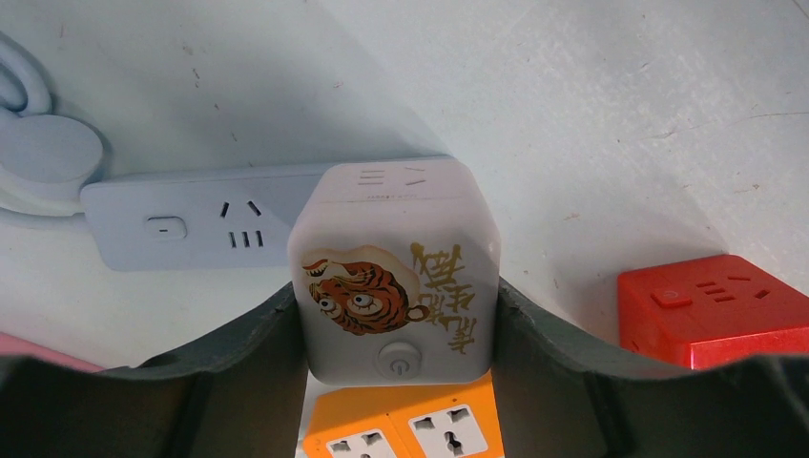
Operator: To grab the white power strip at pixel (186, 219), should the gripper move toward the right or left side of the image?
Robot: left
Operator: Were the two exactly the same model, which would appear tinier in this gripper's view, the white cube adapter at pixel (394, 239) or the white power strip?
Robot: the white power strip
Operator: If a second camera were placed far out along the first camera's view direction, facing back at it, which object would it see as more distant, the white cube adapter or the white power strip?
Robot: the white cube adapter
Operator: Which side of the frame, right or left, would you cut away to lose the white power strip while keeping the white cube adapter?
Robot: left
